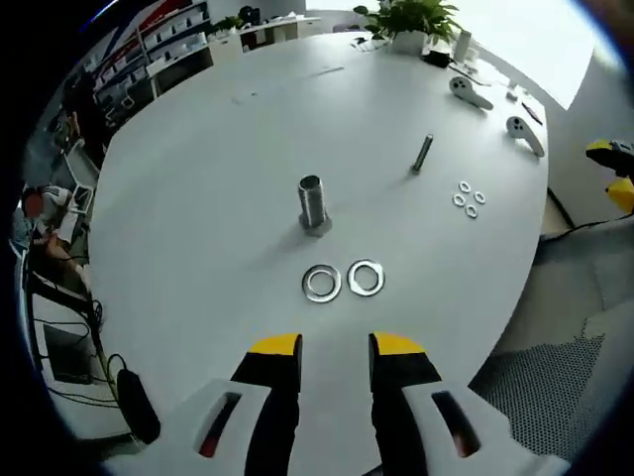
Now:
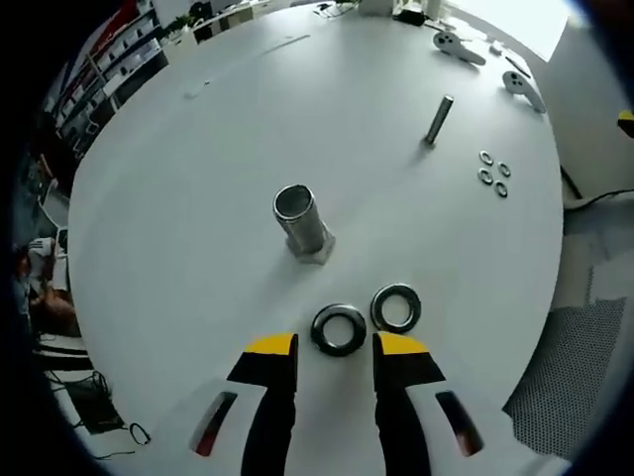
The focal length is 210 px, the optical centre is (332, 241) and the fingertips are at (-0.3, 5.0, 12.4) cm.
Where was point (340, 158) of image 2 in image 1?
[346, 170]
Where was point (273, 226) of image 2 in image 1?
[287, 207]
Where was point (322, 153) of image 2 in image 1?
[333, 165]
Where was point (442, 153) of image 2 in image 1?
[425, 178]
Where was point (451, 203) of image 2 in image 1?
[423, 215]
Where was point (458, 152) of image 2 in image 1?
[440, 179]
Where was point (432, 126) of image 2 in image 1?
[418, 157]
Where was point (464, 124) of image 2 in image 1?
[453, 158]
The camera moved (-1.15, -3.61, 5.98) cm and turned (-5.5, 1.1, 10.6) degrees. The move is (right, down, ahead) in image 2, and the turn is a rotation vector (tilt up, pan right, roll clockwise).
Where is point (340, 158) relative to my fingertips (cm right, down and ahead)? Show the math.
Same point in image 1: (346, 170)
Lens distortion: too large to triangulate
Depth by eye ≈ 16.7 cm
Right of the camera ≈ 0.7 cm
Down from the camera ≈ -7.0 cm
Offset = (right, down, depth) - fingertips = (0.7, -7.0, 16.7) - (-0.3, 5.0, 12.4) = (1.0, -12.0, 4.3) cm
Between the fingers? no
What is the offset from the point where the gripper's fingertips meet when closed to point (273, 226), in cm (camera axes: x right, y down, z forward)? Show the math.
Same point in image 1: (287, 207)
Lens distortion: small
With the camera's turn undone = (287, 207) rotated by (5.5, -1.1, -10.6) degrees = (274, 195)
Parallax in y = 195 - 226 = -31 px
Pixels from centre = 195 - 241 = -46 px
Depth = (focal length * move down - pixels from centre * move ahead) / parallax = (210 * (-3.61) - (-46) * 5.98) / (-31) = (-758.1 - (-275.08)) / (-31) = -483.02 / (-31) = 15.6 cm
Right of the camera = (x - centre x) * depth / focal length = (273 - 332) * 15.6 / 210 = -4.4 cm
Down from the camera = (y - centre y) * depth / focal length = (226 - 241) * 15.6 / 210 = -1.1 cm
Offset = (right, down, depth) - fingertips = (-4.4, -1.1, 15.6) - (-0.3, 5.0, 12.4) = (-4.1, -6.1, 3.2) cm
Between the fingers? no
